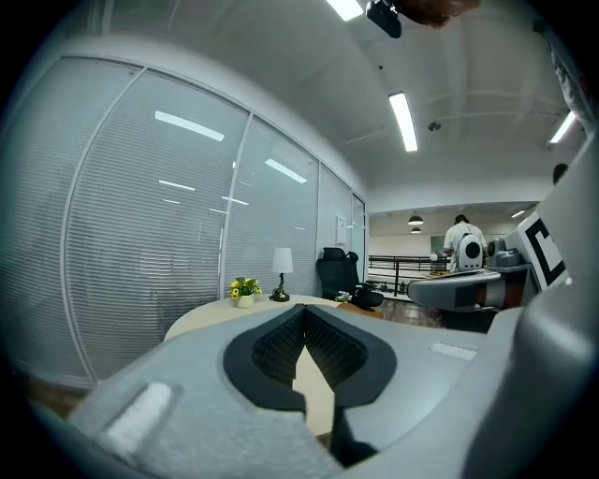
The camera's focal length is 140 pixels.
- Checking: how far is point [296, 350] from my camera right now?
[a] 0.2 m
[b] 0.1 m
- b
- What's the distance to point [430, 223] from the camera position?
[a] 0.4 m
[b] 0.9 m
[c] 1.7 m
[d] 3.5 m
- d
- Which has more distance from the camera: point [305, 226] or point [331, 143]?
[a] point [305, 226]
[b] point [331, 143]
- b
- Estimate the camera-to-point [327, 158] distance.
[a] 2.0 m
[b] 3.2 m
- a
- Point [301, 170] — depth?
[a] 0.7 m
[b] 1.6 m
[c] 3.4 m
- b
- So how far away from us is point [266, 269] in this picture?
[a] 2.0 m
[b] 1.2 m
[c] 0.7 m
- b
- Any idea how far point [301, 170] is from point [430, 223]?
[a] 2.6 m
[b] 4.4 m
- b
